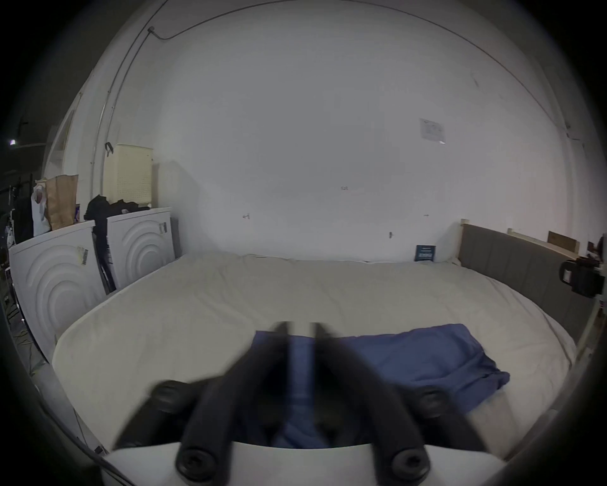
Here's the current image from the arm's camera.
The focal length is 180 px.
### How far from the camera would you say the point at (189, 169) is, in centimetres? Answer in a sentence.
The range from the camera to the point at (189, 169) is 112 centimetres.

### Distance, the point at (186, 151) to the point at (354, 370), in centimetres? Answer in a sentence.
Between the point at (186, 151) and the point at (354, 370), the distance is 159 centimetres.

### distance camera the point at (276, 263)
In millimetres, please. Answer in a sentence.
The estimated depth of the point at (276, 263) from the camera is 1011 millimetres.

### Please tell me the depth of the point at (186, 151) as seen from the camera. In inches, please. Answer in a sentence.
From where the picture was taken, the point at (186, 151) is about 43 inches away.

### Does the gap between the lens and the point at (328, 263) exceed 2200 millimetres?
no

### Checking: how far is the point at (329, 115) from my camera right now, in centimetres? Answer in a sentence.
Seen from the camera, the point at (329, 115) lies at a depth of 97 centimetres.

